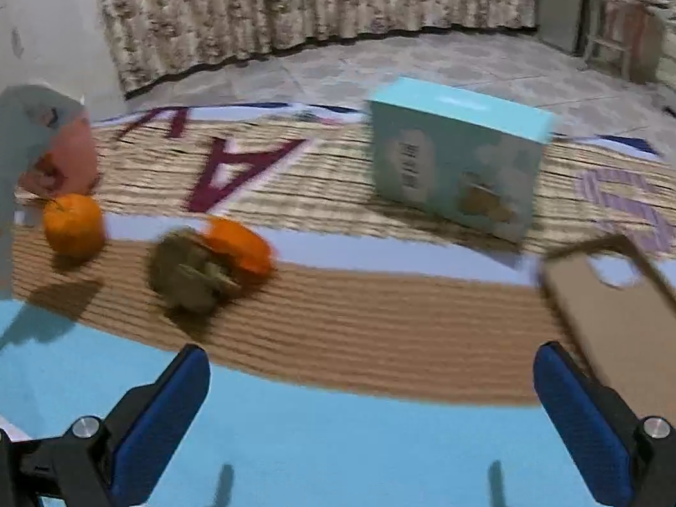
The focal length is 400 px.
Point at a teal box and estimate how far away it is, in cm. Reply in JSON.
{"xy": [458, 158], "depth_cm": 21.4}
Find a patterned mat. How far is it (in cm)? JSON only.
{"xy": [368, 309], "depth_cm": 19.4}
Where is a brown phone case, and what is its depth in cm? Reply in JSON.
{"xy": [638, 328], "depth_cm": 16.7}
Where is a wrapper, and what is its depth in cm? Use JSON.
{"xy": [192, 273], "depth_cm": 17.6}
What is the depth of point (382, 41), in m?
2.25
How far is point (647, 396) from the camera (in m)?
0.14
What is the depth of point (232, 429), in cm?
14.5
